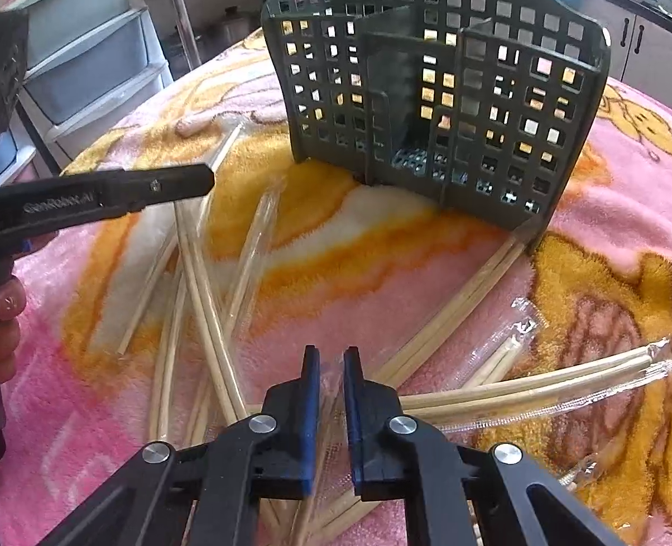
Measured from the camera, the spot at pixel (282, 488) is 6.4 cm away.
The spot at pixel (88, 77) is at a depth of 49.6 cm.
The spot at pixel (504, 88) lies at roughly 12.0 cm from the camera.
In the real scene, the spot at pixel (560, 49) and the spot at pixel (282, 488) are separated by 22.9 cm, point to point.
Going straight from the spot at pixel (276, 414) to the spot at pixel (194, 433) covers 6.8 cm.
